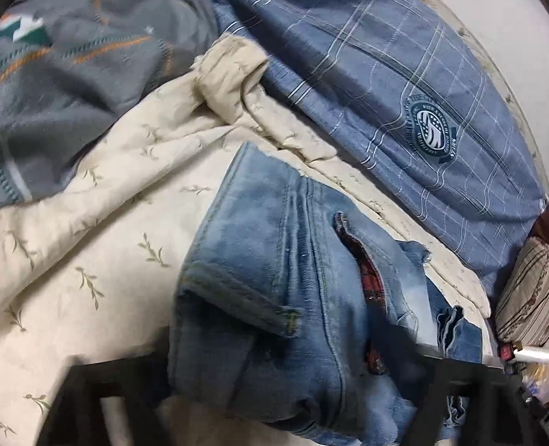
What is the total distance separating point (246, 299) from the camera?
85 mm

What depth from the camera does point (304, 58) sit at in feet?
1.030

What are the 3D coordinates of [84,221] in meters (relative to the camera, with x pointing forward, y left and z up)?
(0.105, 0.108, 0.003)

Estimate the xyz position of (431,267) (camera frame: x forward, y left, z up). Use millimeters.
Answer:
(350, -273, -74)

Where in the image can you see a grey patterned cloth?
(68,67)

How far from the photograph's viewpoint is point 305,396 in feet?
0.254

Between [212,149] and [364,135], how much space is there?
275mm

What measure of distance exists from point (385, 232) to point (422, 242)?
0.217 meters

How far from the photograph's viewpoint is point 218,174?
213 millimetres

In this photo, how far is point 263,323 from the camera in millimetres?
83

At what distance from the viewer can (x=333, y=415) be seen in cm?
7.9

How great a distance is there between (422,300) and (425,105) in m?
0.382

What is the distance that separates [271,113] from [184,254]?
0.800ft

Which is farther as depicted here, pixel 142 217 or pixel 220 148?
pixel 220 148

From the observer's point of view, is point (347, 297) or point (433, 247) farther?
point (433, 247)

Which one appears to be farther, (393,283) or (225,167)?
(225,167)

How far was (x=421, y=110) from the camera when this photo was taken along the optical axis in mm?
370

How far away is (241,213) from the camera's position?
119 millimetres
